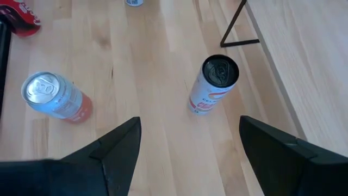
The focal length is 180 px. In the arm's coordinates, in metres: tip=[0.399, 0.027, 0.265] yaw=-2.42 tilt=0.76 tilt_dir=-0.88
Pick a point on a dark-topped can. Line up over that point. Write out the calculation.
Dark-topped can: at (214, 84)
Going straight down, the gripper lands at: (174, 159)
Error right in the picture: about 0.051 m
Error up in the picture: about 0.090 m
Picture right, in the arm's axes = (cos(yaw), sin(yaw)) = (cos(-2.42), sin(-2.42)) = (-0.751, -0.661)
Picture up, in the arm's axes = (-sin(yaw), cos(yaw)) = (0.661, -0.751)
Move = error right * picture right + error up * picture up = 0.051 * (-0.751, -0.661) + 0.090 * (0.661, -0.751) = (0.021, -0.101) m
Goal = tip + move = (0.399, 0.027) + (0.021, -0.101) = (0.420, -0.074) m
Length of the move = sqrt(0.021^2 + (-0.101)^2) = 0.103 m
Lined up to begin with (within 0.02 m)? 0.103 >= 0.02, so no
